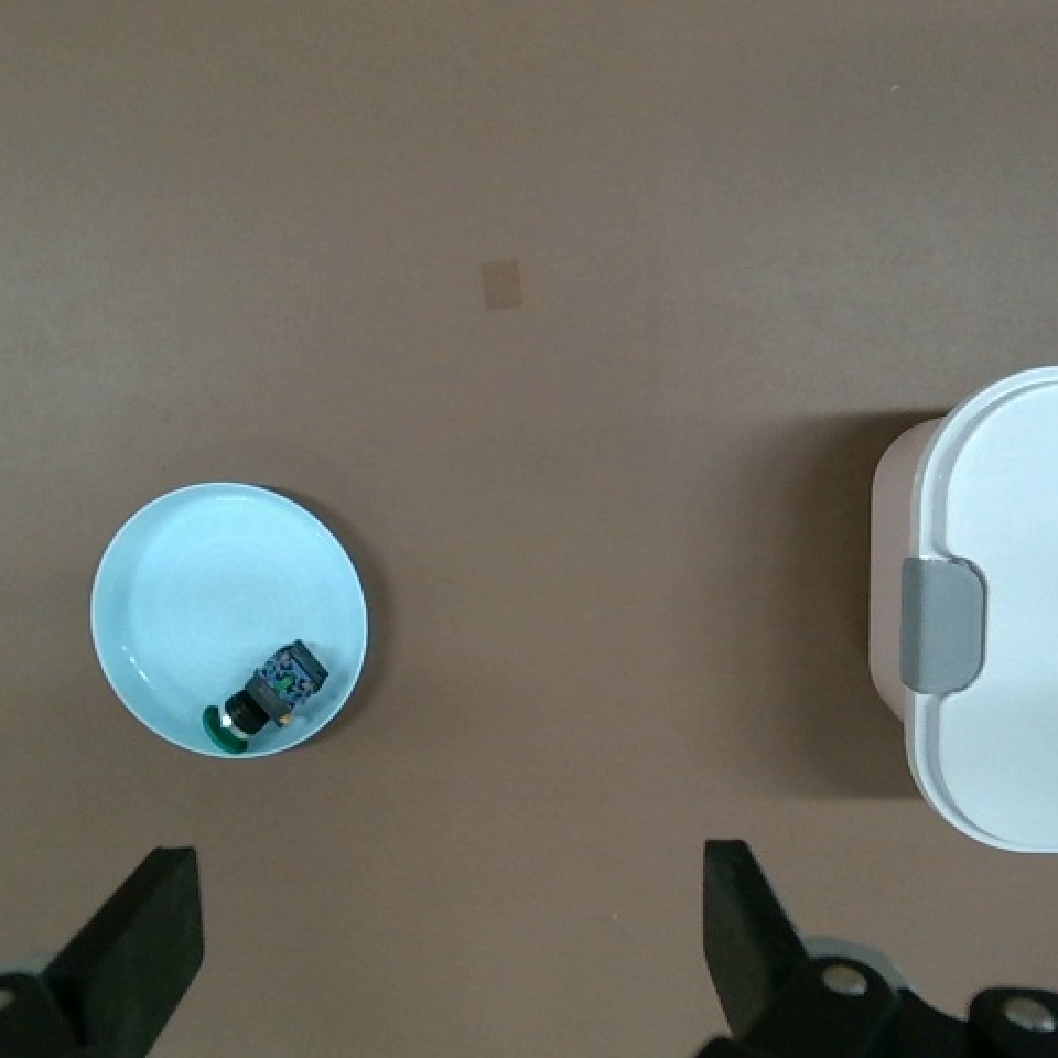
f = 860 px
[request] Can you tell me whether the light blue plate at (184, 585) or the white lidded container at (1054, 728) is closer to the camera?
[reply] the white lidded container
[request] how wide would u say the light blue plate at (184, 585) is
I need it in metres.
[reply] 0.186 m
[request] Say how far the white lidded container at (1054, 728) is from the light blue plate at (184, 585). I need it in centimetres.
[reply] 51.4 cm
